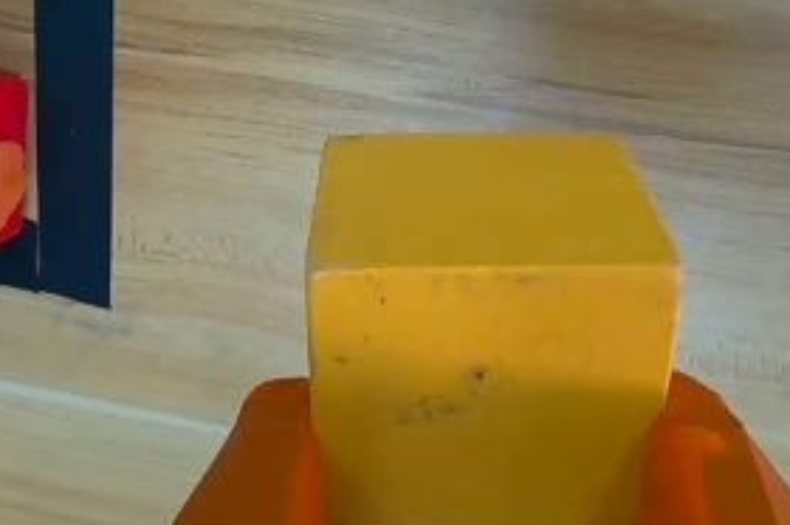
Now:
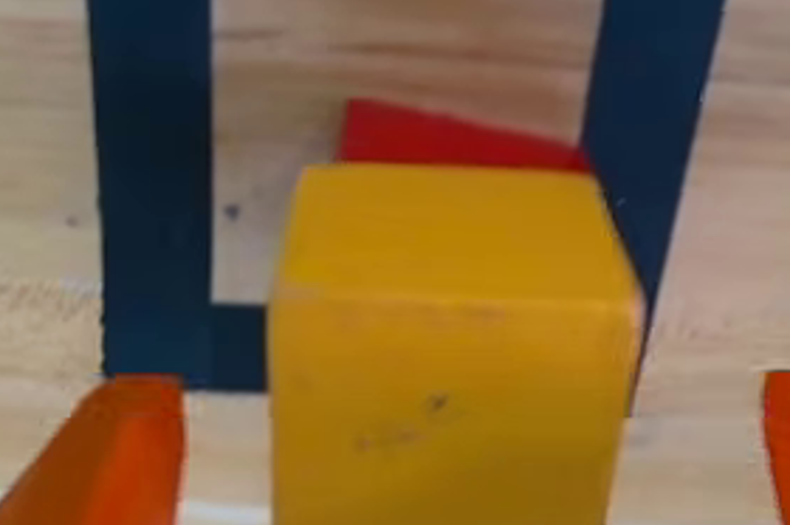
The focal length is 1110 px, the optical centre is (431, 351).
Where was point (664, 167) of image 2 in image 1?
[96, 109]
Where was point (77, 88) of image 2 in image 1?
out of view
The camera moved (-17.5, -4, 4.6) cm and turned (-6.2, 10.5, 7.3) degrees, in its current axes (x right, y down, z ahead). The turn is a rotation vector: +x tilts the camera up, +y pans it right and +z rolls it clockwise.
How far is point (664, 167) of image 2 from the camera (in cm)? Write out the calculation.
Match in image 1: (96, 109)
Lens distortion: small
Without the rotation = (96, 109) rotated by (6.2, -10.5, -7.3) degrees = (-196, 18)
Shift in x = -196 − 664 = -860 px
Pixels from centre = -196 − 431 = -627 px
Depth = (focal length × move right − pixels from centre × move ahead) / shift = (1110 × (-17.5) − (-627) × 4.6) / (-860) = (-19425 − (-2884.2)) / (-860) = -16540.8 / (-860) = 19.2 cm
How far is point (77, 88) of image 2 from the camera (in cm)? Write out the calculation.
Match in image 1: out of view, so can't triangulate
Depth by eye ≈ 18.1 cm
